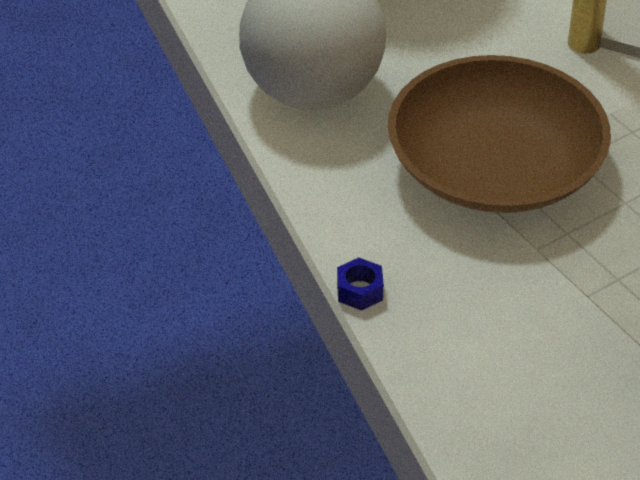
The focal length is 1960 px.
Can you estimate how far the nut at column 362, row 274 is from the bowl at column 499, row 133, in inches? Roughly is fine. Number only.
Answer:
4
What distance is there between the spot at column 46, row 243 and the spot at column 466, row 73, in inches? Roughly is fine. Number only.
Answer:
35
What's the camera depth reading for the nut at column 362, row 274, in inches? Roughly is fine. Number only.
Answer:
28
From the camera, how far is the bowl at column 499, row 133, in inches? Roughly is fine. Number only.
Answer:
30
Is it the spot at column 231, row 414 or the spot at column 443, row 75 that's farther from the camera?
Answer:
spot at column 231, row 414
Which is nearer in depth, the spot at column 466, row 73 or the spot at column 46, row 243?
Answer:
spot at column 466, row 73
